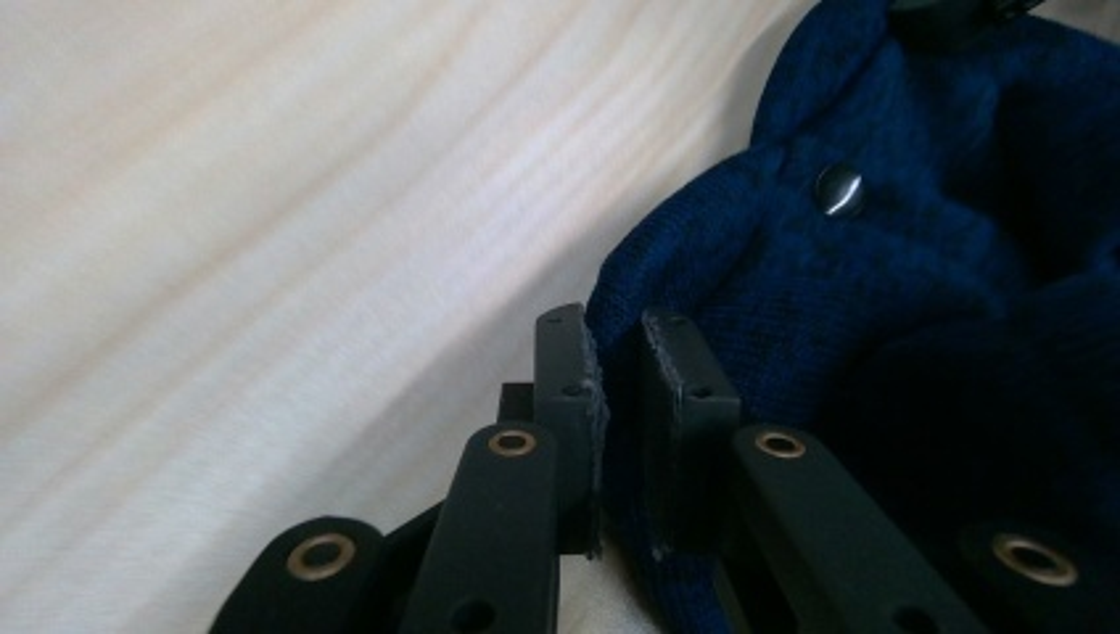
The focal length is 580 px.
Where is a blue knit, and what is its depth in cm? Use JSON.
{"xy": [925, 265], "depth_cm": 12.3}
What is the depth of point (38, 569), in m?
0.10
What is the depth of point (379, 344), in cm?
12.4
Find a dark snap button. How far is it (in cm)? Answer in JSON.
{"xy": [838, 188], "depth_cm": 13.2}
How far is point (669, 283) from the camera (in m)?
0.11
